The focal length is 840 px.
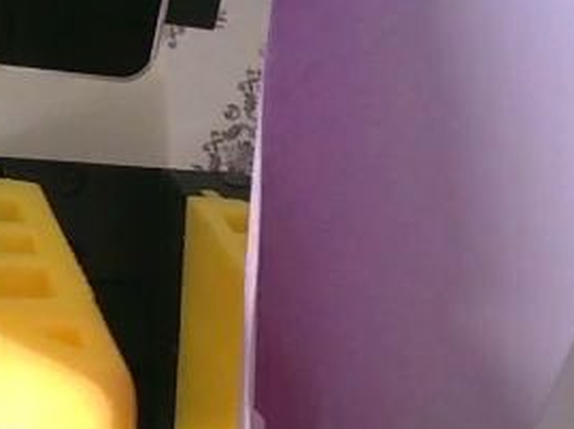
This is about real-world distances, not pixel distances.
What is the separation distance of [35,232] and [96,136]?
56 mm

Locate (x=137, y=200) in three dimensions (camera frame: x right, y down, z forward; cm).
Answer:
(-3.1, -0.3, 17.1)

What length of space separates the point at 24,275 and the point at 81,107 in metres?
0.068

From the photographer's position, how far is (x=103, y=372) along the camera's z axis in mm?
95

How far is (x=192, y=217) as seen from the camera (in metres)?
0.153

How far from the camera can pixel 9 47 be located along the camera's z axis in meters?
0.162

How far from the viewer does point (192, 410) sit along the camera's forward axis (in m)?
0.149

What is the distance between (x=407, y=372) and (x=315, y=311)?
0.049ft

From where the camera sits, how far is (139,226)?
17.2 centimetres

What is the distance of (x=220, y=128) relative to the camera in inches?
27.73

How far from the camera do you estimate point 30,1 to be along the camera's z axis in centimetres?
16.0

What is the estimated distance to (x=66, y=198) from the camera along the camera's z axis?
16.5 cm

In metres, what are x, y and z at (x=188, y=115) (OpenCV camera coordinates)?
(-0.083, -0.082, 0.695)

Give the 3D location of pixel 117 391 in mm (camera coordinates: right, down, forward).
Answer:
(-19, 20, 94)

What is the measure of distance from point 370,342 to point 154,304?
0.258ft

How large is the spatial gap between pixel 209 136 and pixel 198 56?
67 millimetres

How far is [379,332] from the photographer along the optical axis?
10.3cm
